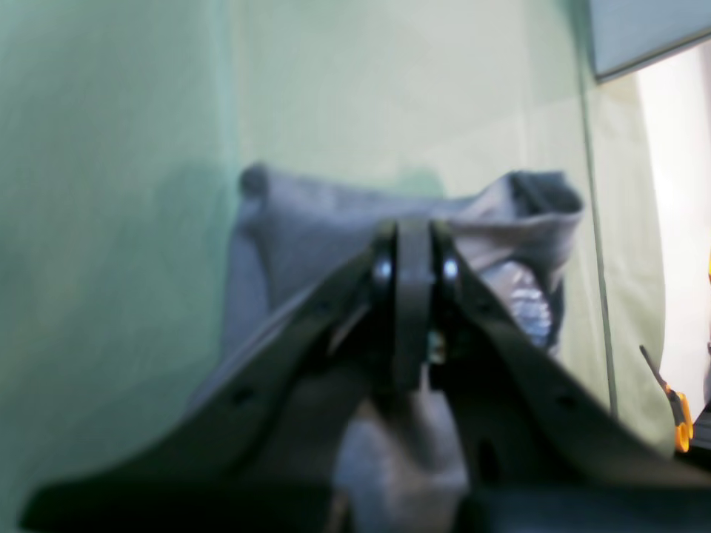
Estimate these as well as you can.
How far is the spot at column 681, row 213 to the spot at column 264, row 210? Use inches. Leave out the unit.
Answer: 29.3
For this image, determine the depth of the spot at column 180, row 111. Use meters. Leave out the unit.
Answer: 0.155
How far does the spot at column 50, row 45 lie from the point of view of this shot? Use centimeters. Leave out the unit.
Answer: 13.4
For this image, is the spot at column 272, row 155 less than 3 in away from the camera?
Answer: No.
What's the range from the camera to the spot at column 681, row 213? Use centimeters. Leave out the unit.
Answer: 61.6
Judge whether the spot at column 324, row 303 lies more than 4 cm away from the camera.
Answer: Yes.
